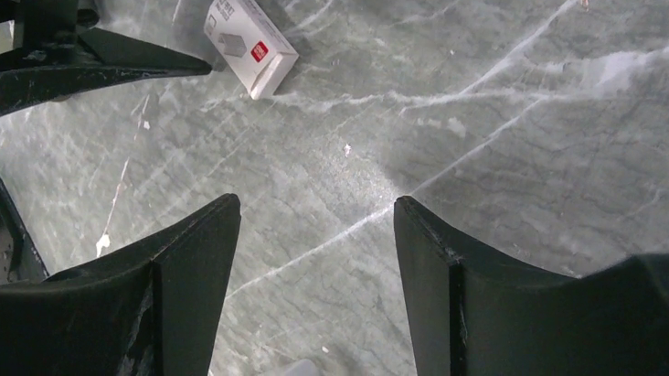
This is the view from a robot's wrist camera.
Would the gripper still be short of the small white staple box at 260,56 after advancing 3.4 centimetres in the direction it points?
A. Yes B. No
A
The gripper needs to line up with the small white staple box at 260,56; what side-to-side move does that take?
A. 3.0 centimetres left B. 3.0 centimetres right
A
